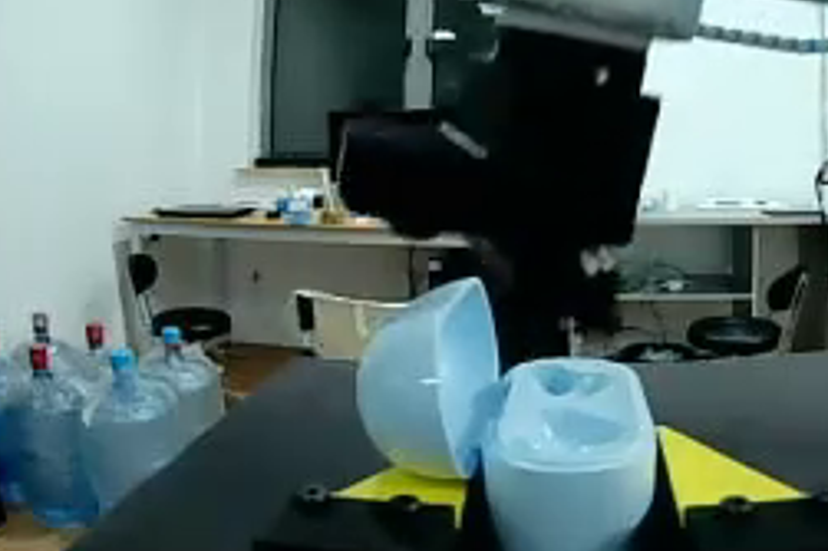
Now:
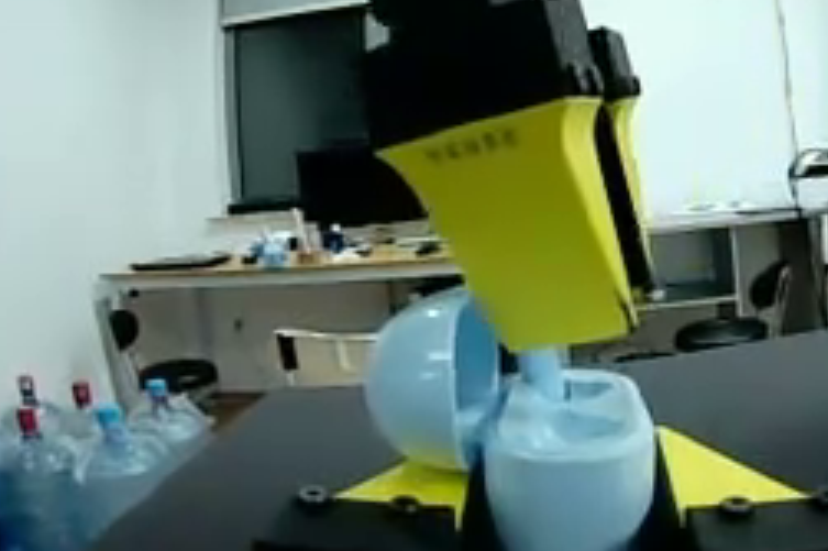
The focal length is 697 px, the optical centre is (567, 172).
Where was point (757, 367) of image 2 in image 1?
[763, 380]
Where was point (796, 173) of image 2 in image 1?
[824, 178]
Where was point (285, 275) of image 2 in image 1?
[307, 232]
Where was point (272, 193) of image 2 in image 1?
[300, 149]
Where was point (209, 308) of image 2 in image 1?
[228, 258]
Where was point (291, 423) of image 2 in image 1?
[315, 397]
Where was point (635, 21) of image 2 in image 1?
hidden
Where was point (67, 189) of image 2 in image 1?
[97, 130]
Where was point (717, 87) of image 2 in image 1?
[753, 84]
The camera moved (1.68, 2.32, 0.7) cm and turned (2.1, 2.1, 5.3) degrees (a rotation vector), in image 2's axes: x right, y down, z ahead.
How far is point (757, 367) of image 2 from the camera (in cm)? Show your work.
In image 1: (763, 380)
Lens distortion: too large to triangulate
Depth by eye ≈ 64.1 cm
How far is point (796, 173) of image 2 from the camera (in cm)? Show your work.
In image 1: (824, 178)
Lens distortion: too large to triangulate
Depth by eye ≈ 241.9 cm
